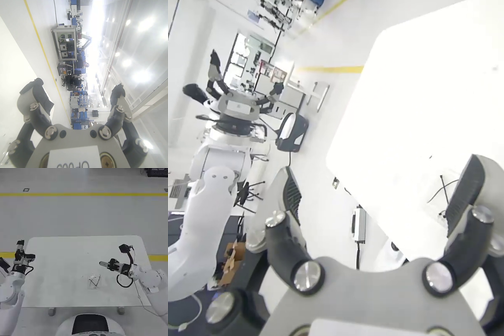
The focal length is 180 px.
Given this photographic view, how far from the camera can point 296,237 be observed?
86 mm

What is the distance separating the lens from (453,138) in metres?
0.301

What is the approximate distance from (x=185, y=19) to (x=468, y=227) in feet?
24.049

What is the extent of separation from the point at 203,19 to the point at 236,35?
27.60 inches

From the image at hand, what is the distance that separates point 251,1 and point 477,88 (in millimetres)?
7085

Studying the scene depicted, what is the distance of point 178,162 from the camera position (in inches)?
243.59

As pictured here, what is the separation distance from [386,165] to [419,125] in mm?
135

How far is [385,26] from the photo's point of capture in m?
1.742

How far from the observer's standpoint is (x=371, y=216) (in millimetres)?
465

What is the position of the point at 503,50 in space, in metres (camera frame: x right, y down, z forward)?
(0.306, -0.216, 0.241)

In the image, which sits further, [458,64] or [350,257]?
[350,257]

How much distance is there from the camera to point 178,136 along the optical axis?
603.3 cm

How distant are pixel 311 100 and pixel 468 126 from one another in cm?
325.3

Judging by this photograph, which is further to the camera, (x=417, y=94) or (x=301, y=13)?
(x=301, y=13)

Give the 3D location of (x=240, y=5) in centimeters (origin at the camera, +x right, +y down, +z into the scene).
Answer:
(-252.4, -448.0, 514.9)

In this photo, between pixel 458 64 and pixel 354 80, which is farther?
pixel 354 80

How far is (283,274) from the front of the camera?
72 millimetres

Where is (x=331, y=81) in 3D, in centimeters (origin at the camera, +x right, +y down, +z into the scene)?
(-5.1, -134.4, 267.7)

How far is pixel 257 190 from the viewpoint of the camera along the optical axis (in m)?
4.822

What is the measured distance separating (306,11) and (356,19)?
3.045m

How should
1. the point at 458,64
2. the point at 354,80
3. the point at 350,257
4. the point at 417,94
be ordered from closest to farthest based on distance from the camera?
the point at 458,64
the point at 417,94
the point at 350,257
the point at 354,80

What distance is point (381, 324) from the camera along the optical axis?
0.051 m

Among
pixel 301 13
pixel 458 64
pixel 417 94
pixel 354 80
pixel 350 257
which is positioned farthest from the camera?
pixel 301 13
